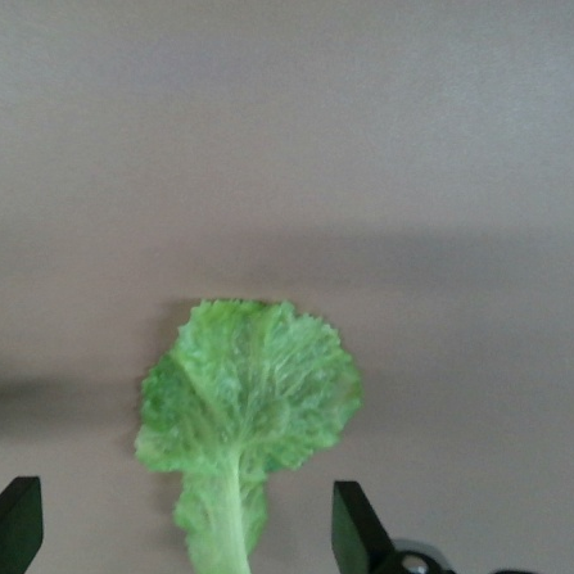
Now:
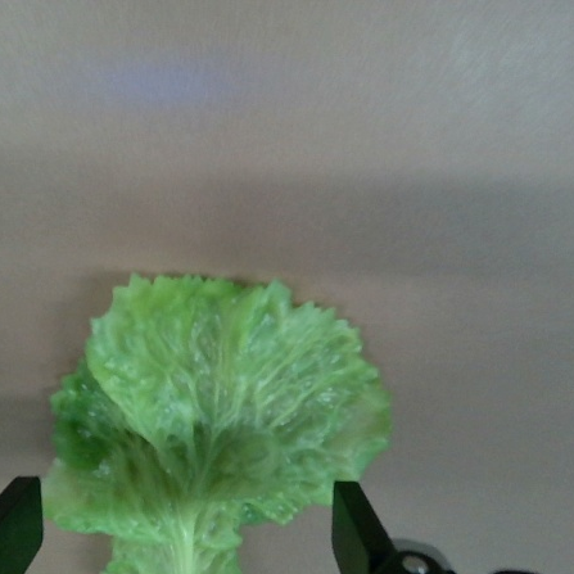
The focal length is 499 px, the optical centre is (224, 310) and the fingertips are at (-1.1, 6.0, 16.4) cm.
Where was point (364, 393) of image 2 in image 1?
[343, 371]
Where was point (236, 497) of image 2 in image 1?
[265, 443]
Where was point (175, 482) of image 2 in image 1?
[226, 433]
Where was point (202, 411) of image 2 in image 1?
[241, 385]
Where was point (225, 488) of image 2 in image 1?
[258, 435]
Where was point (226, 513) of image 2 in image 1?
[257, 458]
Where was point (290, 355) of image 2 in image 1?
[296, 347]
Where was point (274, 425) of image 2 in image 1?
[287, 394]
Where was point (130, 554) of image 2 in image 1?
[195, 486]
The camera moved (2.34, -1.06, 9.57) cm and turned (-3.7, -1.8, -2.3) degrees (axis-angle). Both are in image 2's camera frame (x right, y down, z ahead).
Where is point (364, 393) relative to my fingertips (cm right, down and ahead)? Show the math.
Match in image 1: (343, 371)
Lens distortion: small
Without the rotation = (343, 371) rotated by (3.7, 1.8, 2.3) degrees = (357, 344)
Disparity in y = 344 - 393 = -49 px
Pixels from centre = 344 - 310 = 34 px
Depth = (focal length * move down - pixels from centre * move ahead) / disparity = (499 * (-1.06) - 34 * 9.57) / (-49) = (-528.94 - 325.38) / (-49) = -854.32 / (-49) = 17.4 cm
Right of the camera = (x - centre x) * depth / focal length = (364 - 224) * 17.4 / 499 = 4.9 cm
Down from the camera = (y - centre y) * depth / focal length = (393 - 310) * 17.4 / 499 = 2.9 cm
From the fingertips = (right, down, depth) - fingertips = (4.9, 2.9, 17.4) - (-1.1, 6.0, 16.4) = (6.0, -3.1, 1.0) cm
Would the fingertips close on that exact spot? no
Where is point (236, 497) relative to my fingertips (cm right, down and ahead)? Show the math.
Match in image 1: (265, 443)
Lens distortion: small
Without the rotation = (265, 443) rotated by (3.7, 1.8, 2.3) degrees = (275, 411)
Disparity in y = 411 - 497 = -86 px
Pixels from centre = 411 - 310 = 101 px
Depth = (focal length * move down - pixels from centre * move ahead) / disparity = (499 * (-1.06) - 101 * 9.57) / (-86) = (-528.94 - 966.57) / (-86) = -1495.51 / (-86) = 17.4 cm
Right of the camera = (x - centre x) * depth / focal length = (236 - 224) * 17.4 / 499 = 0.4 cm
Down from the camera = (y - centre y) * depth / focal length = (497 - 310) * 17.4 / 499 = 6.5 cm
From the fingertips = (right, down, depth) - fingertips = (0.4, 6.5, 17.4) - (-1.1, 6.0, 16.4) = (1.5, 0.5, 1.0) cm
Would the fingertips close on that exact spot? maybe
